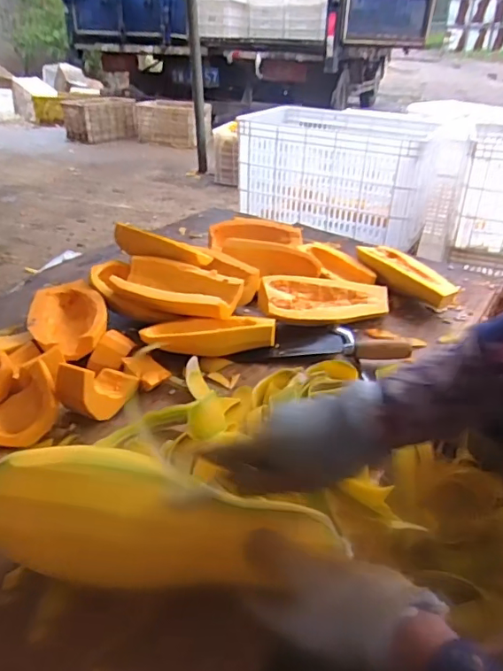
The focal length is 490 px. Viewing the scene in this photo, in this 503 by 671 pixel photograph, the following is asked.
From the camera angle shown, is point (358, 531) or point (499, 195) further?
point (499, 195)

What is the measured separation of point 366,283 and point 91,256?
588 mm

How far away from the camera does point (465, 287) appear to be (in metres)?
1.011

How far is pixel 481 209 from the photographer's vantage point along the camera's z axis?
1315 millimetres

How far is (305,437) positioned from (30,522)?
0.231 meters

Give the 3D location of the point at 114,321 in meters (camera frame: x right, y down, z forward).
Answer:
(-0.242, -0.024, 0.871)

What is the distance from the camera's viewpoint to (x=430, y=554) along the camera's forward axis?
1.988ft

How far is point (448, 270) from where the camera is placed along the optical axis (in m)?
1.072

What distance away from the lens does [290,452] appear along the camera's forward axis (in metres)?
0.397

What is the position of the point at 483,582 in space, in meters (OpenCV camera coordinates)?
(0.279, 0.296, 0.590)

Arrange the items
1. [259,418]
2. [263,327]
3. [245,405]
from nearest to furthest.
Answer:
1. [259,418]
2. [245,405]
3. [263,327]

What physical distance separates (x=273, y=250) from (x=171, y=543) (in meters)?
0.674

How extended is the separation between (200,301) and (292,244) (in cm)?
37.4

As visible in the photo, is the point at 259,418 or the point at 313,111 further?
the point at 313,111

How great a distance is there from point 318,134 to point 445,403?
1.155m

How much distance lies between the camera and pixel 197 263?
0.868 m

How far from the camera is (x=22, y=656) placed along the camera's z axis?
40.3cm

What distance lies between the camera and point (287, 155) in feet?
4.565

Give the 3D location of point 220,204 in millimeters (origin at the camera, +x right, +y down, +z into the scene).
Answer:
(-172, -720, 2694)

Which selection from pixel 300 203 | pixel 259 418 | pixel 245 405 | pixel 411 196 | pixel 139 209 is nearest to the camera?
pixel 259 418

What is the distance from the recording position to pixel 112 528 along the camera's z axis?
0.397 m

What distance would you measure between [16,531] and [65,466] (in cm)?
6.0

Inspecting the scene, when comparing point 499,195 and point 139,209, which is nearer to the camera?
point 499,195
